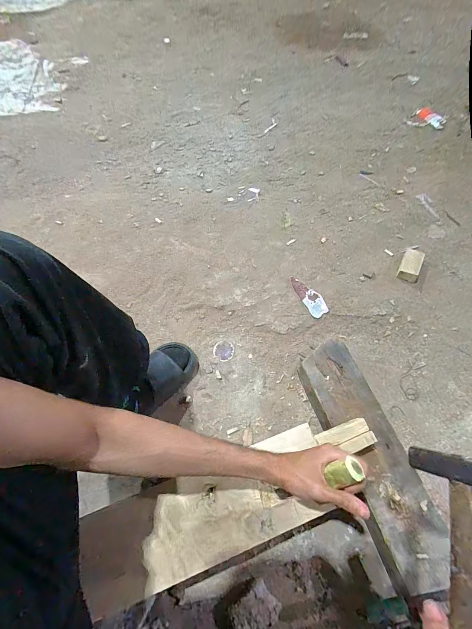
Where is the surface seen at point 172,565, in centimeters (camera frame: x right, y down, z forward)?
(-9.7, 38.7, 42.7)

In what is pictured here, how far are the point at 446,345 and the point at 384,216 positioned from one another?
447 mm

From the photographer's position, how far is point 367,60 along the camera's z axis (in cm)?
129.2

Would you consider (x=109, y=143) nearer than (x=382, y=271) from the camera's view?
No

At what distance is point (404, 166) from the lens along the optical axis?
0.993m

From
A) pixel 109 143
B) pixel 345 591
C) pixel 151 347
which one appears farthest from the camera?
pixel 109 143

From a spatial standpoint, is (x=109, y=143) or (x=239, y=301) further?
(x=109, y=143)

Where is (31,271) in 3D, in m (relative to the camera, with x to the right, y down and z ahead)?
(-0.206, -0.043, 0.279)

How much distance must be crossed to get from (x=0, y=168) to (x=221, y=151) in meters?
0.904

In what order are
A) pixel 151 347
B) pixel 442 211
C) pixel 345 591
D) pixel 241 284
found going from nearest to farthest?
1. pixel 345 591
2. pixel 151 347
3. pixel 241 284
4. pixel 442 211

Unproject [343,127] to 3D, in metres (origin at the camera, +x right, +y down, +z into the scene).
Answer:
(0.427, -0.740, 1.097)

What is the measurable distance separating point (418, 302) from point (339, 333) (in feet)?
0.794

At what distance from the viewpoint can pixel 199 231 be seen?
0.894 m

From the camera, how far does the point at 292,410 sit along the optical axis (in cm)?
64.3

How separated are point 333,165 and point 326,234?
13.03 inches

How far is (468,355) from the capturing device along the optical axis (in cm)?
68.9

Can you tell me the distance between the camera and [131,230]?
894 mm

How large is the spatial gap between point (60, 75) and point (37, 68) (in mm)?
121

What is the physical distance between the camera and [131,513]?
46.4cm

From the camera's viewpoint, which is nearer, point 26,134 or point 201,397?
point 201,397

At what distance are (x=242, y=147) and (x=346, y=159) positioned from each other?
41.1cm

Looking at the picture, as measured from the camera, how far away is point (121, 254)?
85.1 centimetres

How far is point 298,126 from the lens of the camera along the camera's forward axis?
3.711 feet
